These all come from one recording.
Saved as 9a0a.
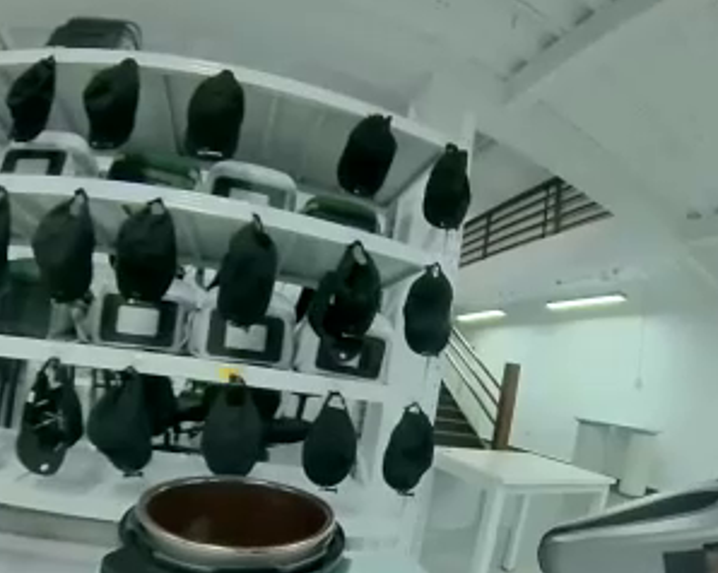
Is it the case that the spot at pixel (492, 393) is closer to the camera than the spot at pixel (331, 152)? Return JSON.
{"estimate": false}
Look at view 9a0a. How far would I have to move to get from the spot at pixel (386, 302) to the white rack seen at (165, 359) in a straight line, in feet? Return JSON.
{"estimate_ft": 2.8}
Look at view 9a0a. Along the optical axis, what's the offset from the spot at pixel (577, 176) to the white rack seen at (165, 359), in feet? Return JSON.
{"estimate_ft": -5.1}
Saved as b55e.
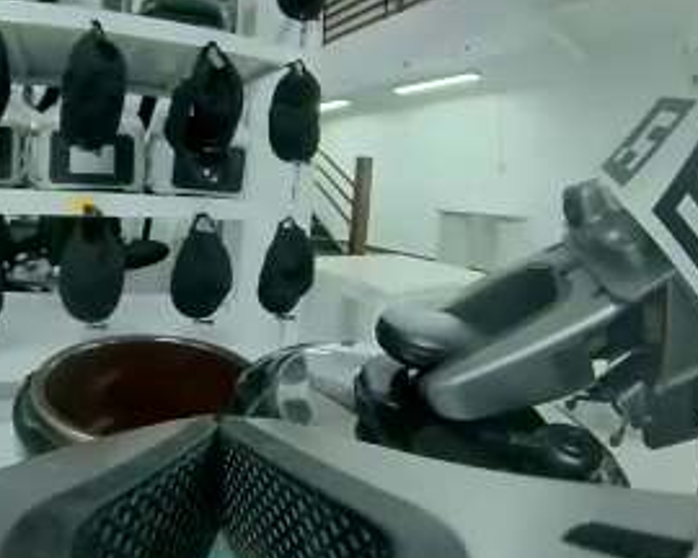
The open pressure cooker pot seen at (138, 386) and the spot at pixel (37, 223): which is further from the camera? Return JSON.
{"estimate": "spot at pixel (37, 223)"}
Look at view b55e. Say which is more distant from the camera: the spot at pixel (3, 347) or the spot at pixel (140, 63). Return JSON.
{"estimate": "spot at pixel (140, 63)"}
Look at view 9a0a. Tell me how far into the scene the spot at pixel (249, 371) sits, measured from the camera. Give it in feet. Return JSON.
{"estimate_ft": 3.0}
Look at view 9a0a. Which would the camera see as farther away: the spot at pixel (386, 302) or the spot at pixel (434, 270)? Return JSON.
{"estimate": "spot at pixel (386, 302)"}
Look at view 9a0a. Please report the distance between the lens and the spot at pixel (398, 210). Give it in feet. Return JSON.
{"estimate_ft": 5.8}
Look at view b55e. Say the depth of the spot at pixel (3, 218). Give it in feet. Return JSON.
{"estimate_ft": 4.8}
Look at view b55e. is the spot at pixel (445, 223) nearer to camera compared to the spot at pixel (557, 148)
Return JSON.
{"estimate": false}
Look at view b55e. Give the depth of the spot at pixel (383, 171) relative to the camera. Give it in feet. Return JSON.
{"estimate_ft": 17.7}
